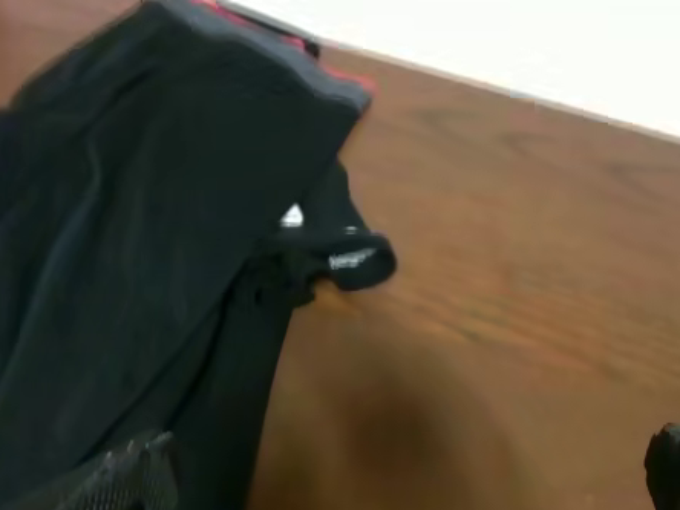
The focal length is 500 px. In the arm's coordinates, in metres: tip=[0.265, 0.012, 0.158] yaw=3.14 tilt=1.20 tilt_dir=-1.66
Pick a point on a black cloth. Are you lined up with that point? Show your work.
Black cloth: at (107, 230)
Going straight down, the gripper lands: below the image
Gap right in the image ≈ -0.152 m
Gap up in the image ≈ 0.172 m
Image right, in the arm's axes = (cos(yaw), sin(yaw)) = (cos(3.14), sin(3.14)) = (-1.000, 0.002)
Image up, in the arm's axes = (-sin(yaw), cos(yaw)) = (-0.002, -1.000)
Move = gap right * image right + gap up * image up = -0.152 * (-1.000, 0.002) + 0.172 * (-0.002, -1.000) = (0.152, -0.172) m
New position = tip + move = (0.265, 0.012) + (0.152, -0.172) = (0.417, -0.160) m
Length of the move = sqrt(0.152^2 + (-0.172)^2) = 0.230 m
Lined up (within 0.02 m)? 0.230 >= 0.02, so no
